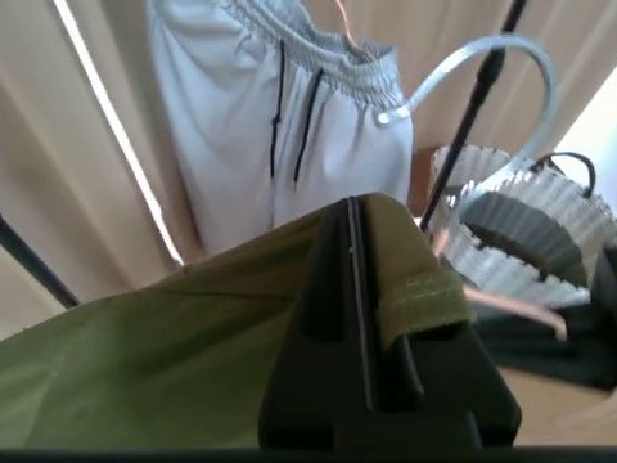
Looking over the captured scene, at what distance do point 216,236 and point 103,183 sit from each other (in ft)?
0.75

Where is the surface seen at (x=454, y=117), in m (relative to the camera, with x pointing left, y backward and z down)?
(-0.377, -1.076, -0.296)

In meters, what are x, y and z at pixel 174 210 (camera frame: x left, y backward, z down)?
(0.281, -0.902, -0.045)

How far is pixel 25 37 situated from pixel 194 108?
218 millimetres

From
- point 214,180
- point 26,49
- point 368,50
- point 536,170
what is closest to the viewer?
point 368,50

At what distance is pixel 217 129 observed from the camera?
62.7cm

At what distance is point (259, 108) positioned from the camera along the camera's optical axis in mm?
527

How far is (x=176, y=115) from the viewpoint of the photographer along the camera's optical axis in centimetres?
66.3

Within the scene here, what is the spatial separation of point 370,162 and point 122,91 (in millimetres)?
406

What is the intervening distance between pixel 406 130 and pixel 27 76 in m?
0.54

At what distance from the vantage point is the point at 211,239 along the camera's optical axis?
3.069ft

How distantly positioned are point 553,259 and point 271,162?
0.93 m

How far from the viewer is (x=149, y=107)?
2.210 ft

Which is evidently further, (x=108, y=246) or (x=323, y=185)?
(x=108, y=246)

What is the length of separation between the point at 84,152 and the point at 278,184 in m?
0.36

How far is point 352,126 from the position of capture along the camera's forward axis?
0.43m

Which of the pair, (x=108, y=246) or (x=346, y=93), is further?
(x=108, y=246)

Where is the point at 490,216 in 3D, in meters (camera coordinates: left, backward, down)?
(-0.544, -1.238, -0.045)

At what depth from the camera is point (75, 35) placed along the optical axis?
0.55 m

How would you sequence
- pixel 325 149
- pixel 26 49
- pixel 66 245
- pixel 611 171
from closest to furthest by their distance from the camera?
pixel 325 149, pixel 26 49, pixel 66 245, pixel 611 171

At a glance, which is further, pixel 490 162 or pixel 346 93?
pixel 490 162

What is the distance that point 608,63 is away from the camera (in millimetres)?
1233

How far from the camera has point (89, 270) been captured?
101.6 cm
